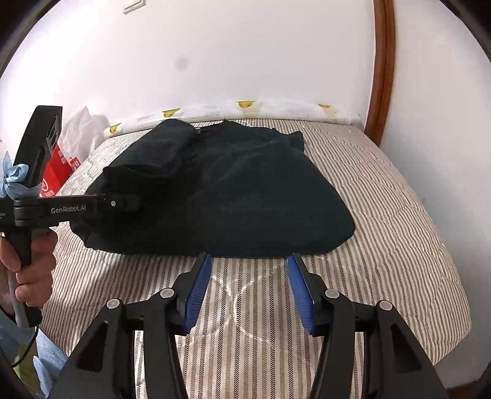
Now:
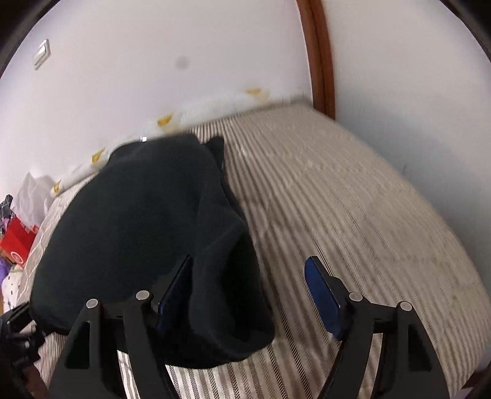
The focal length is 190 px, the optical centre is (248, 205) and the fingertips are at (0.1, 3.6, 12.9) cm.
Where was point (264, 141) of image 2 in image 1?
[332, 149]
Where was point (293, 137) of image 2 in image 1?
[352, 152]
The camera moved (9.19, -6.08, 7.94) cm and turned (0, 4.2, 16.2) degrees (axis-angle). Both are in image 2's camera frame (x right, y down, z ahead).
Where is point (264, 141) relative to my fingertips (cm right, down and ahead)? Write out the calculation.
In image 1: (332, 149)
Lens distortion: too large to triangulate
Depth by eye ≈ 32.6 cm
Right of the camera ≈ 3.0 cm
Down from the camera ≈ -11.5 cm
Offset = (right, down, depth) - fingertips = (3.0, -11.5, 32.6) - (0.1, 3.6, 12.9) = (2.9, -15.1, 19.7) cm
Is that point where the fingertips would close? no
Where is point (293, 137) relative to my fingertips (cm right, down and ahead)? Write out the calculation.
In image 1: (352, 152)
Lens distortion: too large to triangulate
Depth by eye ≈ 32.0 cm
Right of the camera ≈ 8.1 cm
Down from the camera ≈ -12.2 cm
Offset = (right, down, depth) - fingertips = (8.1, -12.2, 32.0) - (0.1, 3.6, 12.9) = (8.0, -15.8, 19.1) cm
Is that point where the fingertips would close? no
